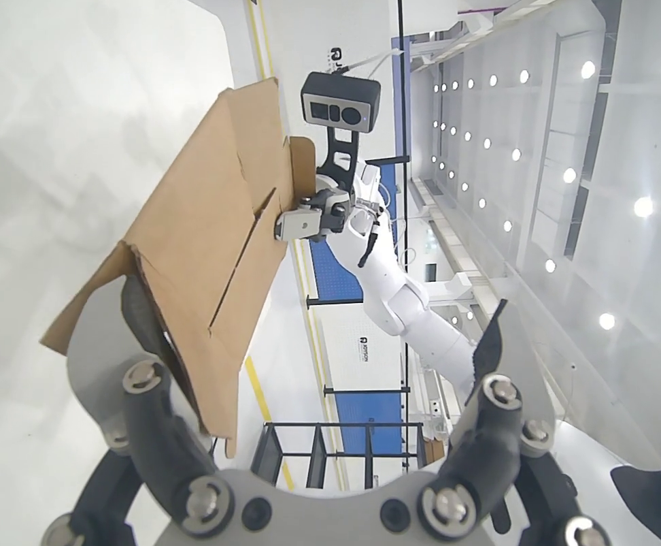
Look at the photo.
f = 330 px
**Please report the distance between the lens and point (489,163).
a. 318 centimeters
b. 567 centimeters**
b

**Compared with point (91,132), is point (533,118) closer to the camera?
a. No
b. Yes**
a

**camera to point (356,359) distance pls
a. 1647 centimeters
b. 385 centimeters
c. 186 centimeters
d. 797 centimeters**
b

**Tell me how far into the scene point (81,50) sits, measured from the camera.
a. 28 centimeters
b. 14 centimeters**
a

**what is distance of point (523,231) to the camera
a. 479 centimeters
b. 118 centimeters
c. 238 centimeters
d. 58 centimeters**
a

